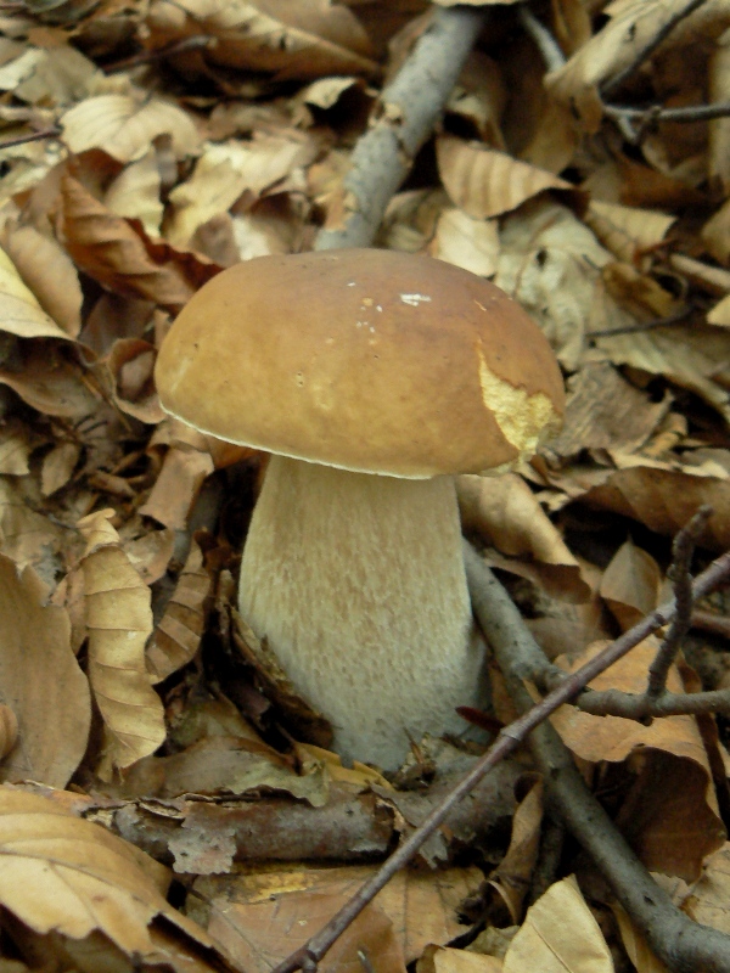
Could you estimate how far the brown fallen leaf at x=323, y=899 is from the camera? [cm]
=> 20.9 centimetres.
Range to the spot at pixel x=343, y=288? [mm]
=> 213 millimetres.
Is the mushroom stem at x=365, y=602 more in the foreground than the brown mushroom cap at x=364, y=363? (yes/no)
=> No.
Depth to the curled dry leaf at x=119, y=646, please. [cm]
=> 22.9 centimetres.
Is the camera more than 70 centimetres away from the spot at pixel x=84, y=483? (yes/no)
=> No.
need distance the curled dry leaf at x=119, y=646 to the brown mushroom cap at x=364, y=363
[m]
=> 0.087 metres.
